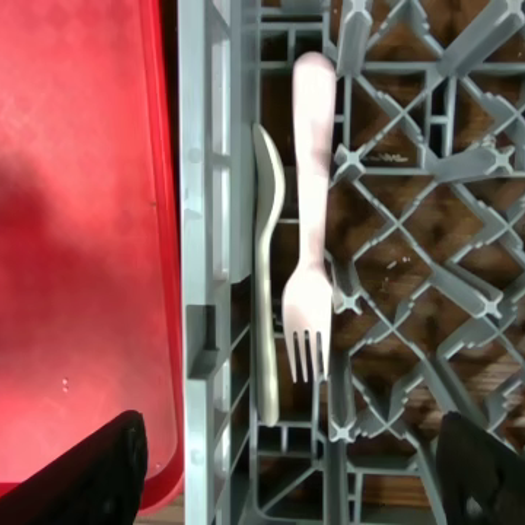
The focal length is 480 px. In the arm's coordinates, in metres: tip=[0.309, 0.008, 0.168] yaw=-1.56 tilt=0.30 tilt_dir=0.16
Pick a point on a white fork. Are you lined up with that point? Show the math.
White fork: at (311, 277)
Spot straight below the gripper: (305, 296)
Gap right in the image ≈ 0.003 m
Gap up in the image ≈ 0.009 m
Image right, in the arm's axes = (cos(yaw), sin(yaw)) = (cos(-1.56), sin(-1.56)) = (0.011, -1.000)
Image up, in the arm's axes = (-sin(yaw), cos(yaw)) = (1.000, 0.011)
Move = gap right × image right + gap up × image up = 0.003 × (0.011, -1.000) + 0.009 × (1.000, 0.011) = (0.009, -0.003) m
Target = tip + move = (0.309, 0.008) + (0.009, -0.003) = (0.318, 0.005) m
Distance to move = √(0.009² + (-0.003)²) = 0.009 m
Lined up (within 0.02 m)? 0.009 < 0.02, so yes
